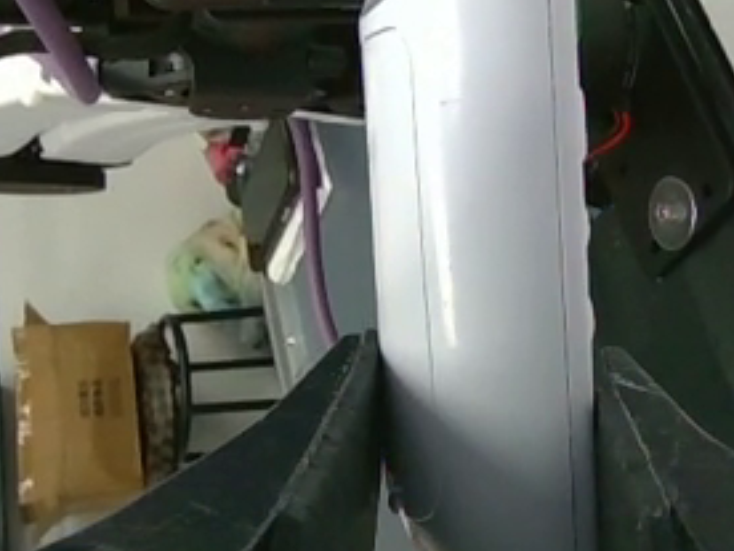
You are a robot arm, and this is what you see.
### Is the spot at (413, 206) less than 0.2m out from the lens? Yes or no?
Yes

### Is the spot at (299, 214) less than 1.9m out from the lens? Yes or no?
Yes

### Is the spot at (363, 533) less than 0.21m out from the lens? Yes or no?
Yes

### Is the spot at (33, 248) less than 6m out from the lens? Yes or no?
Yes

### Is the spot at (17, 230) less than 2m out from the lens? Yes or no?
No

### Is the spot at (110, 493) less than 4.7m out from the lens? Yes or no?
Yes

